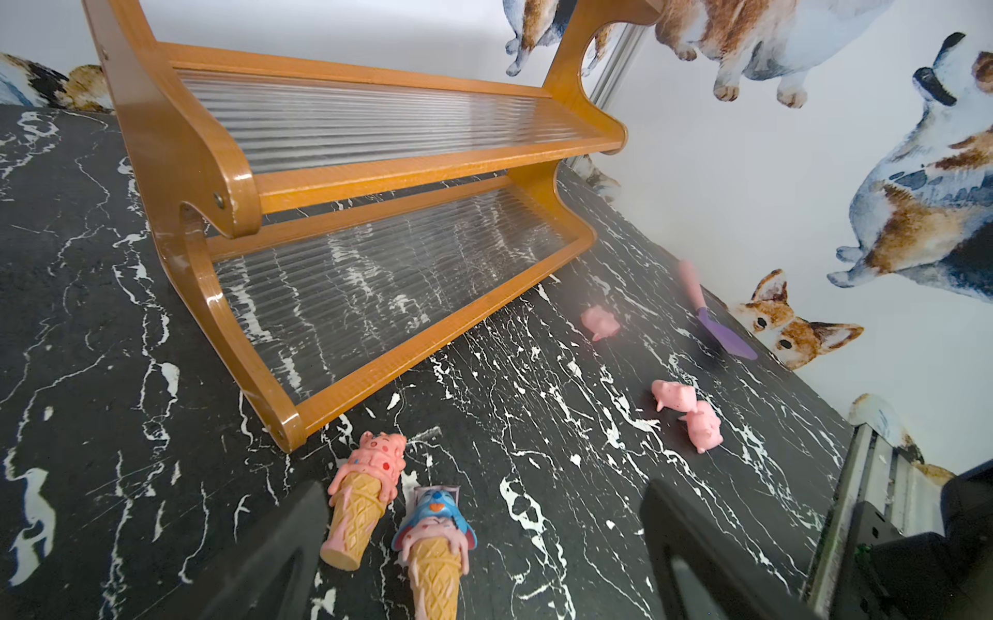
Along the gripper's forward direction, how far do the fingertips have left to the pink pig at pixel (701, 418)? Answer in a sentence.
To be level with the pink pig at pixel (701, 418), the gripper must still advance 217 mm.

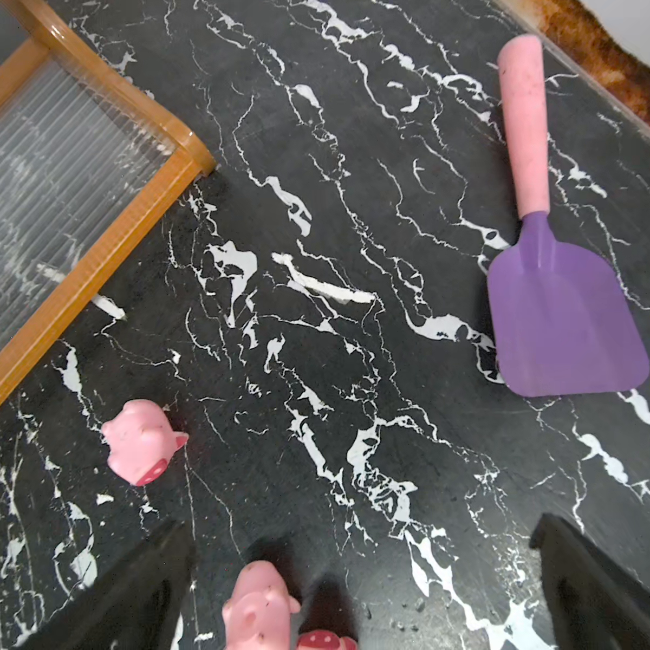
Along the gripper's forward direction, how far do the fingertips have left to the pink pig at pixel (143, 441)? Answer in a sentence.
To be level with the pink pig at pixel (143, 441), the gripper must still advance 86 mm.

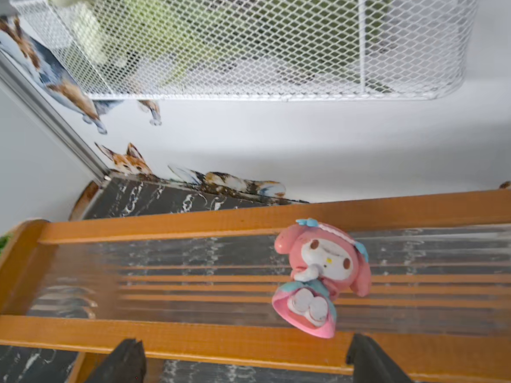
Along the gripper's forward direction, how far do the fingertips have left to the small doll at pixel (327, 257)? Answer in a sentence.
To be level with the small doll at pixel (327, 257), the gripper must still advance 69 mm.

